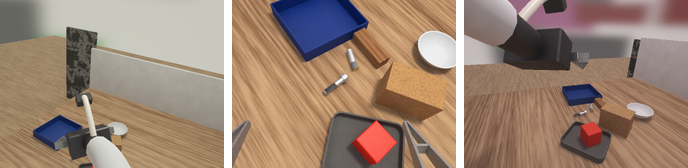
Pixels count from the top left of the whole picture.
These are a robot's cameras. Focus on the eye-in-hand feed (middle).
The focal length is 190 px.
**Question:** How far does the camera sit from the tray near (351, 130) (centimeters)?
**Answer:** 35.3 cm

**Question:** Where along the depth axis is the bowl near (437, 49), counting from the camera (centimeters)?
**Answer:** 45.6 cm

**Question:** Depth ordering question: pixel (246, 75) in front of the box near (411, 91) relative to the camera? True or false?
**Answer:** False

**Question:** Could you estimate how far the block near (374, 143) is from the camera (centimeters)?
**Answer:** 30.0 cm

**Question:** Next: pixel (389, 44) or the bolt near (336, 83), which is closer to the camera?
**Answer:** The bolt near (336, 83)

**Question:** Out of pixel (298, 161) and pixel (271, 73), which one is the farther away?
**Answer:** Pixel (271, 73)

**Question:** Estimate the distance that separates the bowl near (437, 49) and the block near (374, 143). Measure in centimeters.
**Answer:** 29.7 cm

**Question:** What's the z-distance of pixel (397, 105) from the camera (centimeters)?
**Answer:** 35.9 cm

